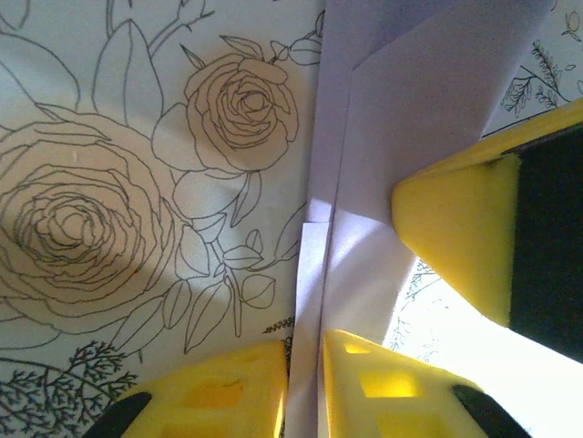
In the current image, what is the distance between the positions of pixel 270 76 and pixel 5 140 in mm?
53

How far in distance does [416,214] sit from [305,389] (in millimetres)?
55

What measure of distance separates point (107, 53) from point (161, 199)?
0.097ft

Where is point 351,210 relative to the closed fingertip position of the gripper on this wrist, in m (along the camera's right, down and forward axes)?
(0.013, -0.037, 0.001)

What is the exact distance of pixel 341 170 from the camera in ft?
0.300

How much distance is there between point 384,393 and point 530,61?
122 millimetres

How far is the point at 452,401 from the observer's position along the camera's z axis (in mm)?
59

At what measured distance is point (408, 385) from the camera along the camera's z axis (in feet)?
0.228

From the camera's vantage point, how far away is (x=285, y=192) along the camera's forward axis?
87 mm

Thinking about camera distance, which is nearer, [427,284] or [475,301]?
[475,301]

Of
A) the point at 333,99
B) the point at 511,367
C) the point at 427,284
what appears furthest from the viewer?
the point at 511,367

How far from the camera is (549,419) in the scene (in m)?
0.162

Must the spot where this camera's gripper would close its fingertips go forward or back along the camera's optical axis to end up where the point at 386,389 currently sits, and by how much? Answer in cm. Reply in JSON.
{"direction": "back", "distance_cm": 2.1}

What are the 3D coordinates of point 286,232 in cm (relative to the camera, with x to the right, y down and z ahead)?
(-0.2, 0.3, 8.9)

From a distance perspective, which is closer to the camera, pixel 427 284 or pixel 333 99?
pixel 333 99

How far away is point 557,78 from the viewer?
0.131 m

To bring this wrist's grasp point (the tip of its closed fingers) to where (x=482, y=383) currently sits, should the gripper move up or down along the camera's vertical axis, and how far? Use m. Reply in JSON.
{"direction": "down", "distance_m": 0.028}

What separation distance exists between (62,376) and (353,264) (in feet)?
0.234

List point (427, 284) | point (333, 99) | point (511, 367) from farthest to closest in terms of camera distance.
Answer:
1. point (511, 367)
2. point (427, 284)
3. point (333, 99)

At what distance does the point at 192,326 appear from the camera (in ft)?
0.266

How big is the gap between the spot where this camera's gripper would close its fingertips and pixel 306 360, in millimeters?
4

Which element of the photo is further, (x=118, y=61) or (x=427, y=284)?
(x=427, y=284)

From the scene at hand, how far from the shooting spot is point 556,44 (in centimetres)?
12.8

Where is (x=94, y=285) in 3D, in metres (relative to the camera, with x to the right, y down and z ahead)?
(-0.040, 0.013, 0.071)

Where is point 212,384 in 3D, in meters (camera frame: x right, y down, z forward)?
(-0.017, 0.034, 0.072)

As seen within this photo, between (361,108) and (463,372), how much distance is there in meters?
0.102

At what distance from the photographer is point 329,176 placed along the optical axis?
0.090 m
